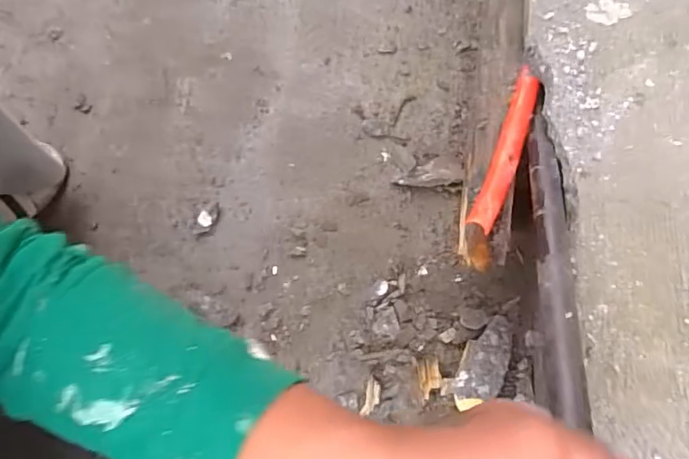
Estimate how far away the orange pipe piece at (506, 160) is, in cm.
43.3
